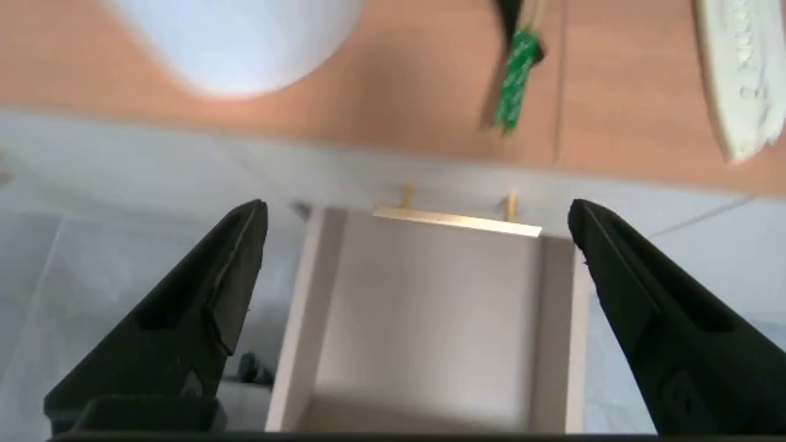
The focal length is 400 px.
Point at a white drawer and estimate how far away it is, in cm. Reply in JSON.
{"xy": [437, 323], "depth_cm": 63.4}
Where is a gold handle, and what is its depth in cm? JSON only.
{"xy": [402, 213], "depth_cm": 38.5}
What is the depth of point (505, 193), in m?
0.306
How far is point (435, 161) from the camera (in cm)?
25.9
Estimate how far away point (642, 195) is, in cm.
26.5
